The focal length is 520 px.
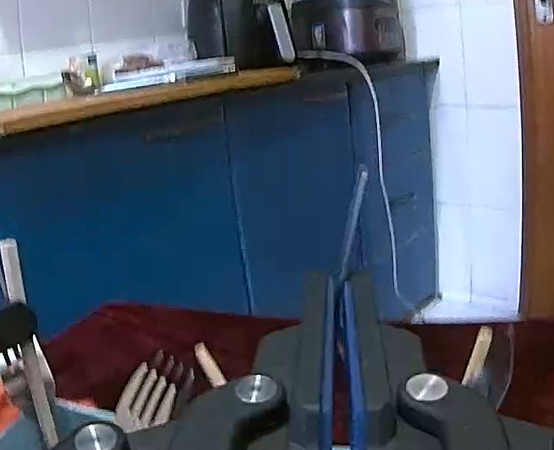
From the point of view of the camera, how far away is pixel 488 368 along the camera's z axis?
0.486 ft

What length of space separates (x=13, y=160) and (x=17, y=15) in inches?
24.10

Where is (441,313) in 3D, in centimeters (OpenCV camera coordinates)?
(51.6, 29.0, 157.8)

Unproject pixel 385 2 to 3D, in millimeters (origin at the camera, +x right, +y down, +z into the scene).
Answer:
(294, -611, 1318)

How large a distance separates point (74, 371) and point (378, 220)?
104.1 centimetres

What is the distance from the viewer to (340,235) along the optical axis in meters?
1.254

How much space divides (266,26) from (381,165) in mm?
461

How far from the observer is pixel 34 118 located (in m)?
0.646

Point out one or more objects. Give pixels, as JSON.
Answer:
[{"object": "thin metal utensil handle", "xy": [354, 220]}]

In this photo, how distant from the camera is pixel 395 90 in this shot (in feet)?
4.365

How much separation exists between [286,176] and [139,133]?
366mm

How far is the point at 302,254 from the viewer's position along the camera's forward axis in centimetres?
116.1

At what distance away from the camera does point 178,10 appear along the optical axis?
1378mm

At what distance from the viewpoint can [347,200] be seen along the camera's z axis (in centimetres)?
125.1

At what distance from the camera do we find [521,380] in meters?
0.347

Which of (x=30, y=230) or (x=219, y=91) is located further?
(x=219, y=91)

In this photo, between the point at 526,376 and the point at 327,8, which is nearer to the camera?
the point at 526,376

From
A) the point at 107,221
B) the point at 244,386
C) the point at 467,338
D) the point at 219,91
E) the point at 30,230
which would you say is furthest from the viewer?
the point at 219,91
